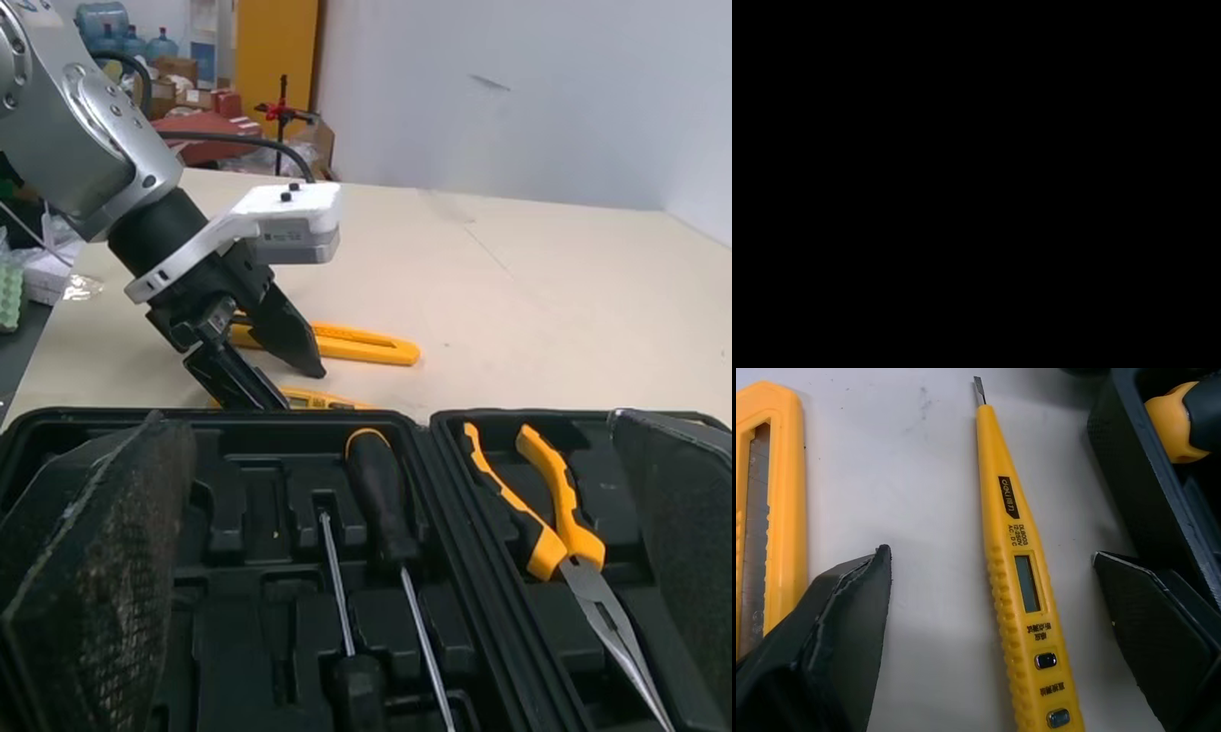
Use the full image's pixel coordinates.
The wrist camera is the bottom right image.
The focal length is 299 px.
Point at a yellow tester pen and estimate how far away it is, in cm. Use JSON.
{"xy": [1021, 588], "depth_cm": 8.8}
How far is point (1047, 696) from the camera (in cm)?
7.9
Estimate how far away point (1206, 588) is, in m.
0.078
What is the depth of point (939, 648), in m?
0.094
